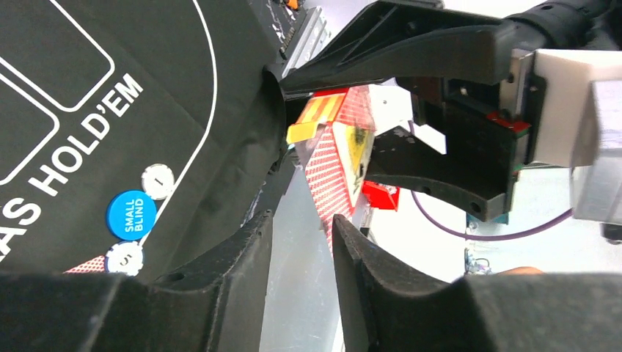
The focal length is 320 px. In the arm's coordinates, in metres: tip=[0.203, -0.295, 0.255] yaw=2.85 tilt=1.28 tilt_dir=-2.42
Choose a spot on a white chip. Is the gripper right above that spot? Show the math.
White chip: at (124, 260)
Where the gripper would land: (55, 209)
Offset right in the image ≈ 0.060 m
Offset up in the image ≈ -0.052 m
Image right, in the arm's axes = (cos(yaw), sin(yaw)) = (cos(2.85), sin(2.85)) = (-0.958, 0.287)
Image up, in the arm's axes = (-sin(yaw), cos(yaw)) = (-0.287, -0.958)
Move = offset right × image right + offset up × image up = 0.060 × (-0.958, 0.287) + (-0.052) × (-0.287, -0.958) = (-0.043, 0.067) m
Target = tip + move = (0.203, -0.295) + (-0.043, 0.067) = (0.160, -0.228) m
Distance to move = √((-0.043)² + 0.067²) = 0.080 m
Lined up (within 0.02 m)? 0.080 ≥ 0.02, so no
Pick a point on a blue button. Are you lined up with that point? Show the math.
Blue button: at (130, 215)
Where the gripper would land: (55, 209)
Offset right in the image ≈ 0.063 m
Offset up in the image ≈ -0.007 m
Image right, in the arm's axes = (cos(yaw), sin(yaw)) = (cos(2.85), sin(2.85)) = (-0.958, 0.287)
Image up, in the arm's axes = (-sin(yaw), cos(yaw)) = (-0.287, -0.958)
Move = offset right × image right + offset up × image up = 0.063 × (-0.958, 0.287) + (-0.007) × (-0.287, -0.958) = (-0.058, 0.025) m
Target = tip + move = (0.203, -0.295) + (-0.058, 0.025) = (0.145, -0.270) m
Distance to move = √((-0.058)² + 0.025²) = 0.063 m
Lined up (within 0.02 m)? 0.063 ≥ 0.02, so no
